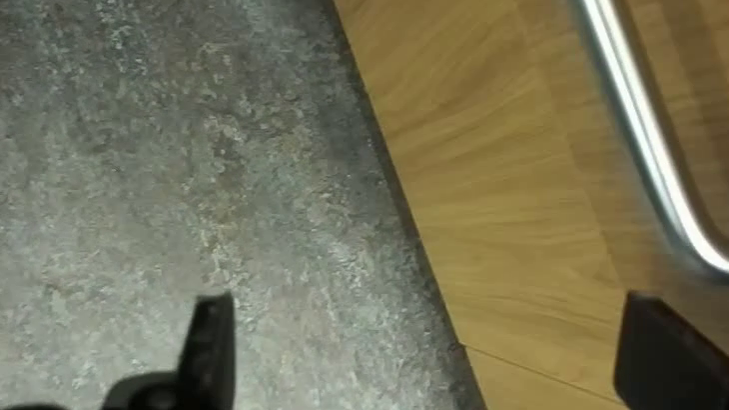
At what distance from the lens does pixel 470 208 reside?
62.7 centimetres

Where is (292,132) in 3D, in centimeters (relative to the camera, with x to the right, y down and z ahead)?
(-8.7, -8.6, 87.1)

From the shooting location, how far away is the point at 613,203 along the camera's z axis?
1.386ft

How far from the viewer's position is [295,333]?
0.854 m

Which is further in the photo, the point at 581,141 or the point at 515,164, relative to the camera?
the point at 515,164

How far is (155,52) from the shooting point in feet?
2.752

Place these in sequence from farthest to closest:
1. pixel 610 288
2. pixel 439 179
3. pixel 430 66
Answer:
pixel 439 179 → pixel 430 66 → pixel 610 288

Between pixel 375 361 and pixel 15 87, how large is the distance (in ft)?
1.721

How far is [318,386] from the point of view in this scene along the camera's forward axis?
0.857 m

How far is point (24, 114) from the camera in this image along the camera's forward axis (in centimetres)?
79.8

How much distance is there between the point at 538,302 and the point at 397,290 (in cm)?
33.7

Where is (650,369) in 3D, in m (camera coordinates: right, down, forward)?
(0.057, 0.033, 0.153)

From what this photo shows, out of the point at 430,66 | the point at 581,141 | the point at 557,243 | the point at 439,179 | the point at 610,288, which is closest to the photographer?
the point at 581,141

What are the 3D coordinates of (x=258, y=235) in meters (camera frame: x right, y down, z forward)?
(-0.126, 0.036, 0.852)

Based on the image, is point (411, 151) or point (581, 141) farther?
point (411, 151)

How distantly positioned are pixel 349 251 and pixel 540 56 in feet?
1.546

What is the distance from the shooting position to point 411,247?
896mm

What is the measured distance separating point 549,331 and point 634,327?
419 mm

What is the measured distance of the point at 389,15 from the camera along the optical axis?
25.61 inches

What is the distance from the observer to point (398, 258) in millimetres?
891

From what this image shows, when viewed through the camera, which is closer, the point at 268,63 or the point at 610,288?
the point at 610,288

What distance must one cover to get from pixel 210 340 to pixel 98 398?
743 mm

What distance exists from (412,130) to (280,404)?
1.204 feet
